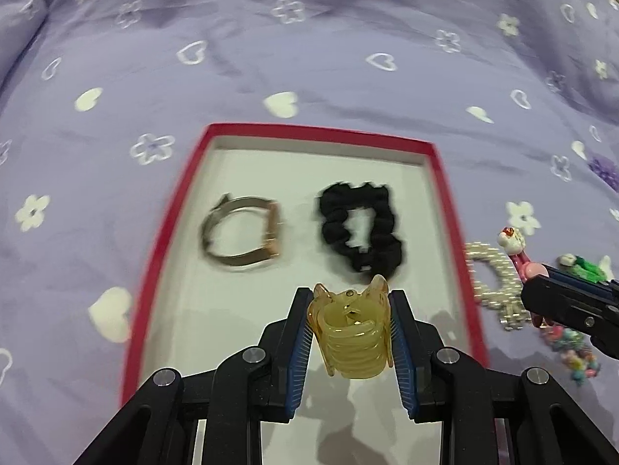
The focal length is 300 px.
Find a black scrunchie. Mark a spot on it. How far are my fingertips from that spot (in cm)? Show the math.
Where the fingertips would meet: at (349, 300), depth ≈ 13.1 cm
Black scrunchie: at (340, 198), depth ≈ 22.7 cm
Ahead = object depth - fingertip depth = 22.7 - 13.1 = 9.6 cm
Right of the fingertips ≈ -0.7 cm
Down from the fingertips ≈ -5.2 cm
Distance = √(ahead² + right² + down²) = √(9.6² + (-0.7)² + (-5.2)²) = 10.9 cm
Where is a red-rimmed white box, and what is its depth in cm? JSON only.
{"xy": [351, 458], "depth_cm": 13.7}
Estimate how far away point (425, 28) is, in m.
0.383
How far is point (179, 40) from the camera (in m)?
0.289
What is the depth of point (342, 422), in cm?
15.1
